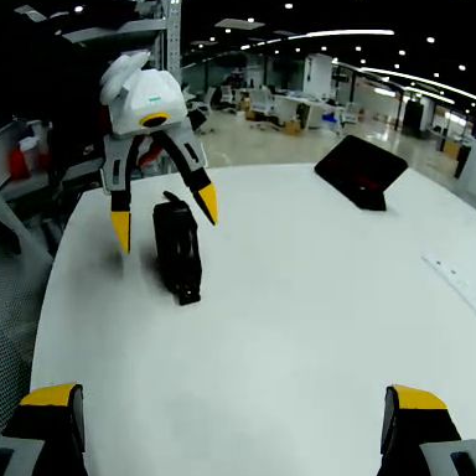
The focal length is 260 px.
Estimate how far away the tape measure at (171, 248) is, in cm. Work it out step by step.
Actual span: about 4.6 cm
Endpoints: (156, 250), (197, 245)
Apparent span = sqrt((197 - 156)^2 + (250 - 245)^2) = 41 px
Distance from the camera = focal length * actual span / apparent span = 260 * 4.6 / 41 = 29.2 cm
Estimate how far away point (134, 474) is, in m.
0.138
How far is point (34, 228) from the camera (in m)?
1.081
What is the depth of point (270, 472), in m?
0.146
